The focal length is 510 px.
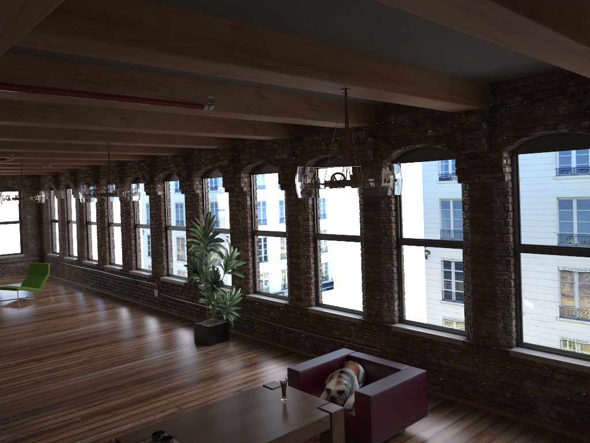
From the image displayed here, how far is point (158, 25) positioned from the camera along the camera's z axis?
2.71 metres

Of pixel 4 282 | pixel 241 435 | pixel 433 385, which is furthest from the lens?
pixel 4 282

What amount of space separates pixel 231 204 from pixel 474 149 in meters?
4.51

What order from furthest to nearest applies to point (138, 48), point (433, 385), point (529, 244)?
point (433, 385), point (529, 244), point (138, 48)

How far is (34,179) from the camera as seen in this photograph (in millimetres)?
16237

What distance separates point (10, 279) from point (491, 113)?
15.2 m

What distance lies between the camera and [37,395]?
20.3ft

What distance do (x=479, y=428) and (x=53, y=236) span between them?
14.6 meters

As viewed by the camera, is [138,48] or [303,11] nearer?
[138,48]

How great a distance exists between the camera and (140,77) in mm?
4197

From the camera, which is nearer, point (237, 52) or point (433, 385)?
point (237, 52)

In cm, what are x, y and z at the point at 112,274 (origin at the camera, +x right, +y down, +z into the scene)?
(-439, 185, 1230)

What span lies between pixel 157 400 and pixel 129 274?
6.20m

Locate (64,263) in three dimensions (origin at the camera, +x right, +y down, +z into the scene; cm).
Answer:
(-667, 189, 1478)

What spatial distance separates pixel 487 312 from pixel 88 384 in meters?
4.93

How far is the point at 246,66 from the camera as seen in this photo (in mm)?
3101

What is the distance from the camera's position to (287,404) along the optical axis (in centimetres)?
436

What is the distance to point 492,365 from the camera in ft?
17.4

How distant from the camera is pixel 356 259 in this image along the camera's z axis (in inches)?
270

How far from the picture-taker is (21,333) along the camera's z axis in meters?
9.14

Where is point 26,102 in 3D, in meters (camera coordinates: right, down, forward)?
(-2.61, -0.93, 4.96)

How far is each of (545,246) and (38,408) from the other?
577cm

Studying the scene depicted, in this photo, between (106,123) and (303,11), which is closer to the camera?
(303,11)
